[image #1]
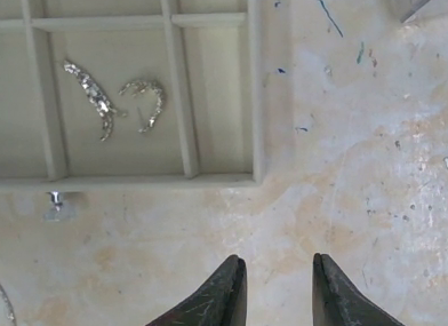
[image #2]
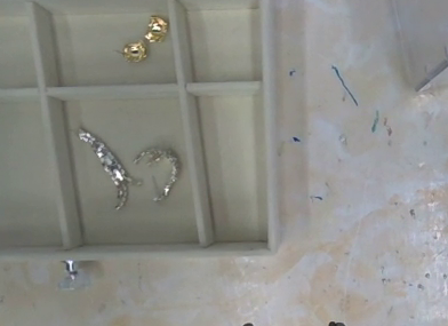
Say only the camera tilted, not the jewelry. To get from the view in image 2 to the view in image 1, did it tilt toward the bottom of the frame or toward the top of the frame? toward the bottom of the frame
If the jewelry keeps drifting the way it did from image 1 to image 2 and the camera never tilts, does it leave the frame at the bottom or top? bottom
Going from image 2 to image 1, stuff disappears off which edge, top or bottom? top
